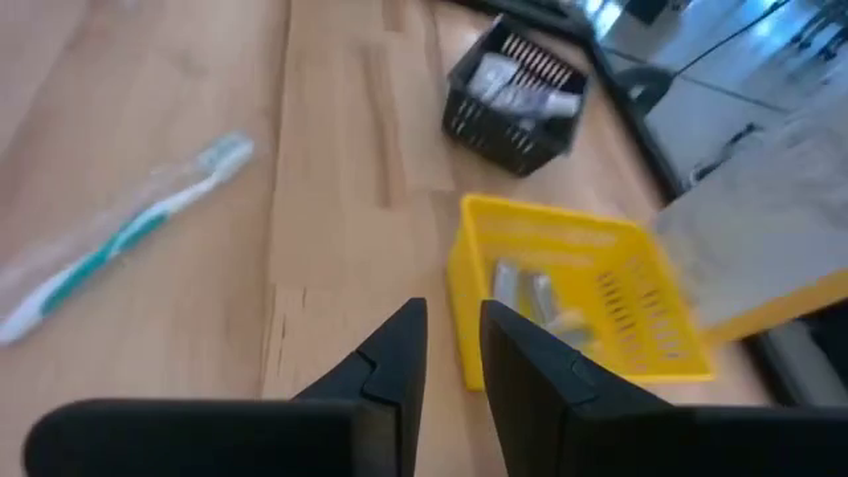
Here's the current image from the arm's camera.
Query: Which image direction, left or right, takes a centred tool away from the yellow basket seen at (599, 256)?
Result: left
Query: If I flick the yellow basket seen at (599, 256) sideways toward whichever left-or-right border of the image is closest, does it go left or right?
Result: right
